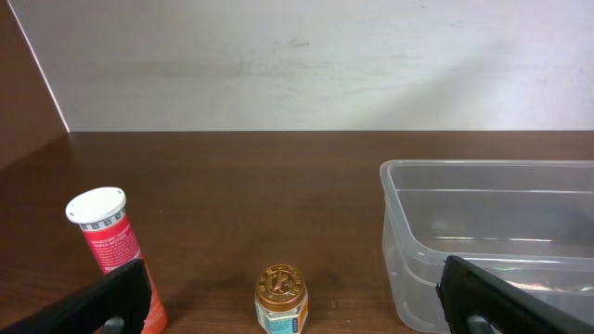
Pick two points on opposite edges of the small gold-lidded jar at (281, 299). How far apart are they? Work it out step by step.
Real size ≈ 4.2 cm
Opposite edges: (255, 299), (307, 299)
Size in pixels = 307 - 255 = 52 px
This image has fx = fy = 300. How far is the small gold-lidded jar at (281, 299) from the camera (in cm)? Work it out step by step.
Depth = focal length × real size / size in pixels = 300 × 4.2 / 52 = 24.2 cm
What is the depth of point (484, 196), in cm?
30.5
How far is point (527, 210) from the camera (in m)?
0.310
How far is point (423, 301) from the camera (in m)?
0.220
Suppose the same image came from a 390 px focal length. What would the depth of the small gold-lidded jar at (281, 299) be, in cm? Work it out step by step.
Depth = focal length × real size / size in pixels = 390 × 4.2 / 52 = 31.5 cm
